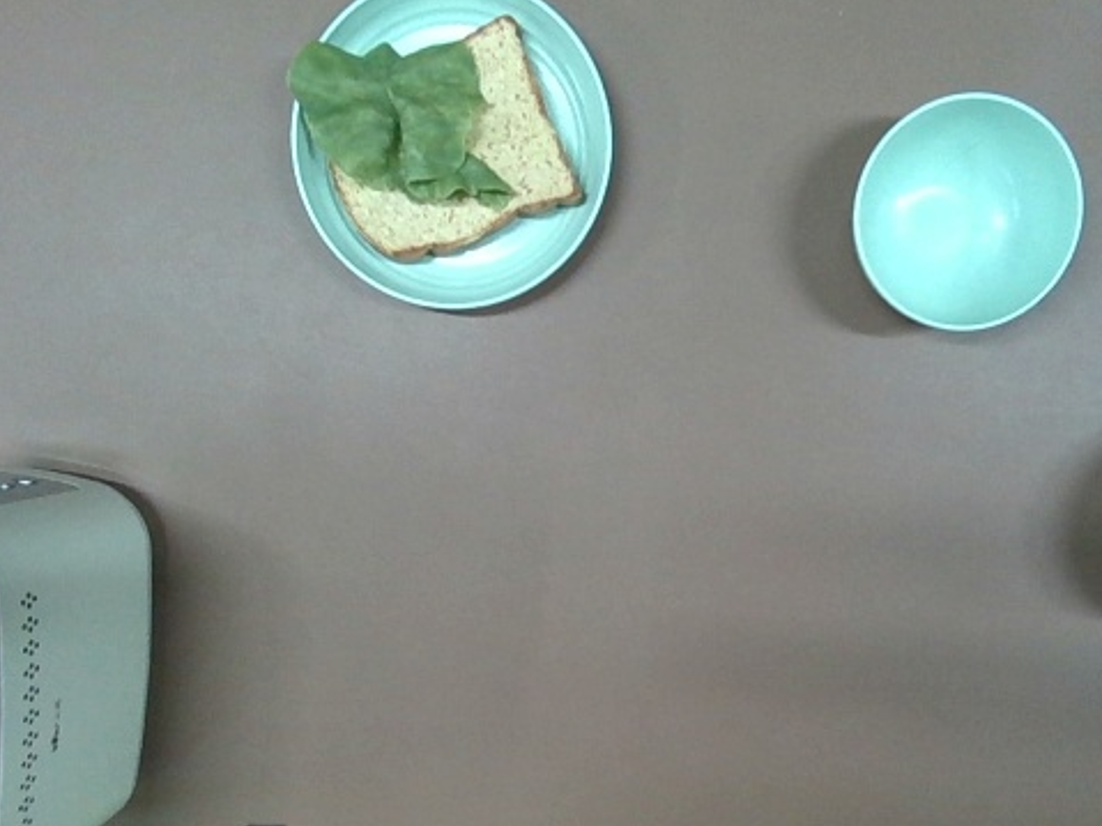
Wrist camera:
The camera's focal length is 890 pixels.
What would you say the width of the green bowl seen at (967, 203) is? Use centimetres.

Approximately 13.3cm.

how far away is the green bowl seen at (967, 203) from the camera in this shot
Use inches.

Approximately 22.1in.

